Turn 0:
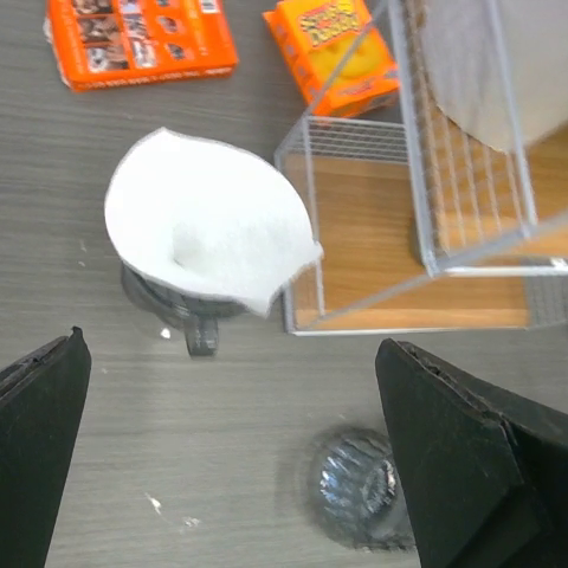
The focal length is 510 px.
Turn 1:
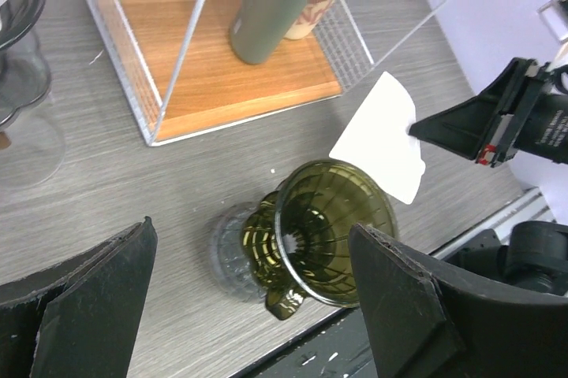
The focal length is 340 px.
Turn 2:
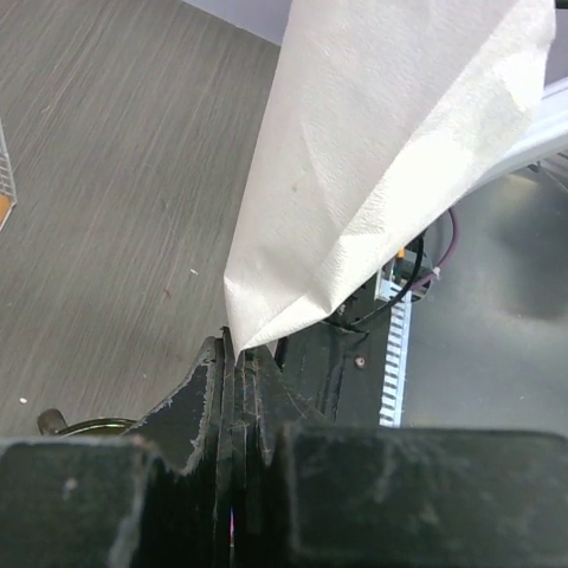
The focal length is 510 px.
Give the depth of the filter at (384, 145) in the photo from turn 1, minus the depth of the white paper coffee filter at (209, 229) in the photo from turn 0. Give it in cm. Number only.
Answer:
12.1
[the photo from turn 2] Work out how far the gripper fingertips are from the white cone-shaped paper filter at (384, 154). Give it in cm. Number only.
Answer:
6.8
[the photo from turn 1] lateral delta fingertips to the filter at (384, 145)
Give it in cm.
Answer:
right by 14.8
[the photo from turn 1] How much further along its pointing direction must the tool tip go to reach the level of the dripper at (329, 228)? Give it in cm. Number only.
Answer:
8.3
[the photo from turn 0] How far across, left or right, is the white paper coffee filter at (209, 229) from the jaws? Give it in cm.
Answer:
left by 1.7
